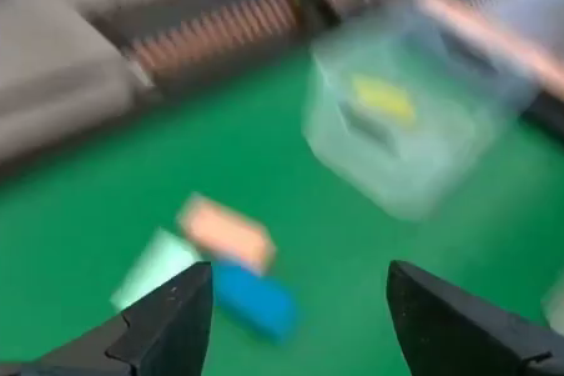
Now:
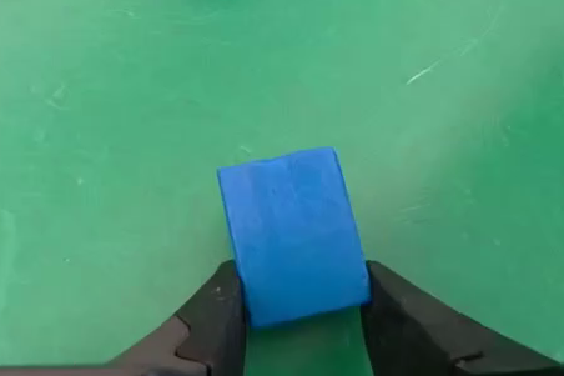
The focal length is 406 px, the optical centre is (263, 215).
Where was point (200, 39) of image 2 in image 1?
out of view
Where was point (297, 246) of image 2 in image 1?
out of view
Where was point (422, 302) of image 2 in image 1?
on the gripper
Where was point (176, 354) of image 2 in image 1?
on the gripper
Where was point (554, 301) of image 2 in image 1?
out of view
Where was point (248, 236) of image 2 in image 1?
out of view
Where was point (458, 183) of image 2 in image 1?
out of view
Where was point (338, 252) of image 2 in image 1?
out of view
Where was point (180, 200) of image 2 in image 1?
out of view
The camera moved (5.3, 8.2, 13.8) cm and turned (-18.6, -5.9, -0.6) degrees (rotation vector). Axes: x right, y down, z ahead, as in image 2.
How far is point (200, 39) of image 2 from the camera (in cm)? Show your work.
In image 1: out of view, so can't triangulate
Estimated depth ~ 13.1 cm
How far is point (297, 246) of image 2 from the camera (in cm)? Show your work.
In image 1: out of view, so can't triangulate
Estimated depth ~ 9.5 cm
